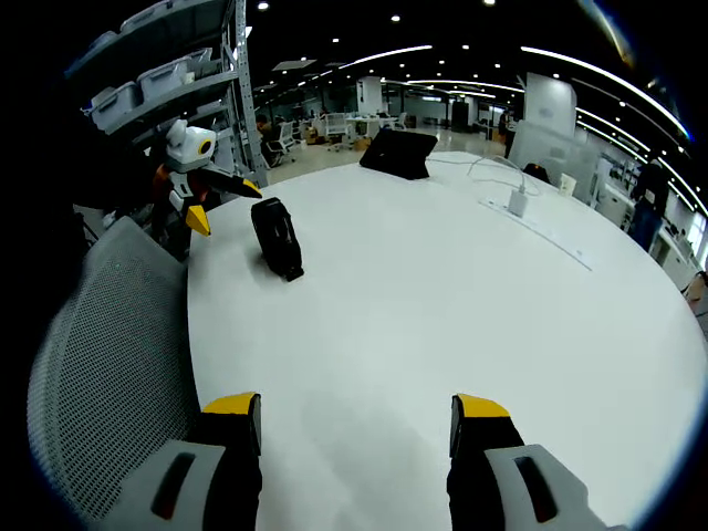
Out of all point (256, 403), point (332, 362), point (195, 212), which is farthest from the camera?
point (195, 212)

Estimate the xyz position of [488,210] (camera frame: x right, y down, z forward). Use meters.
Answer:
(0.276, -0.146, 0.418)

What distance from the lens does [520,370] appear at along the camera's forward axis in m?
0.171

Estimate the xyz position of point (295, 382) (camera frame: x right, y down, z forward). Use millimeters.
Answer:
(-52, 87, 184)

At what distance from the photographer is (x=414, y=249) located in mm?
319

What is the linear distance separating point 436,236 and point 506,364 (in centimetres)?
22.3

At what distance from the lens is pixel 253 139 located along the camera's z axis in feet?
2.813

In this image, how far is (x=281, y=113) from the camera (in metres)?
4.426

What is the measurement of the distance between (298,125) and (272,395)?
566.6 centimetres

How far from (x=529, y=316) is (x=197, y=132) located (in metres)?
0.500

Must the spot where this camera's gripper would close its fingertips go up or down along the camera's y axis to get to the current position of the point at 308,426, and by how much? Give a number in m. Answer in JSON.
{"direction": "down", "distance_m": 0.051}

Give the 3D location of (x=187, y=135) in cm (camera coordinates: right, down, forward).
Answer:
(-23.8, -20.6, 21.9)

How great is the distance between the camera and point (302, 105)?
4533mm

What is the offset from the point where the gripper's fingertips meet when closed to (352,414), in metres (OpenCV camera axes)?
(-0.007, 0.042, 0.036)

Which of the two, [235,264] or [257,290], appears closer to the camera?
[257,290]

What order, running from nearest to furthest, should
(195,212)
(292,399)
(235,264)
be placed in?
(292,399) < (195,212) < (235,264)

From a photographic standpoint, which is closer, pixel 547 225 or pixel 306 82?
pixel 547 225

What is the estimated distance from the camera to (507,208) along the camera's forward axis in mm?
426

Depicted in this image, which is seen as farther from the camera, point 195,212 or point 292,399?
point 195,212

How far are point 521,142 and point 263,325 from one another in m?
1.321

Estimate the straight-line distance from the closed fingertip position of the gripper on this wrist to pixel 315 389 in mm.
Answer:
71

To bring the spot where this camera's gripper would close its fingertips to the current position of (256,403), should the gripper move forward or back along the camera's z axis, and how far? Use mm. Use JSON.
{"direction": "back", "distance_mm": 39}

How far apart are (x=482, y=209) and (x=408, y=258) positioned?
25.4 cm

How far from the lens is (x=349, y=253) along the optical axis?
31.9cm

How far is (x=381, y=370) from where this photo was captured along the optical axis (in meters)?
0.190

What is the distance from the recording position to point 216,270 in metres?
0.315

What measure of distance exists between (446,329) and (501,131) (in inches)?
242.11
